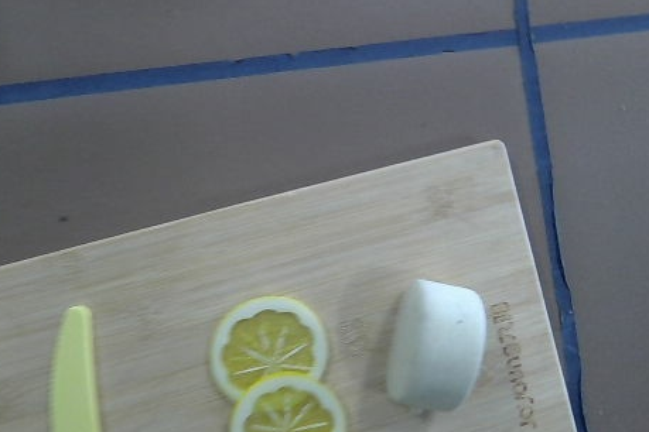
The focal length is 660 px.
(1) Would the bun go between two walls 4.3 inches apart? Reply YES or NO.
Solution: YES.
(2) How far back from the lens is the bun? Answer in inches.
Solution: 12.1 inches.
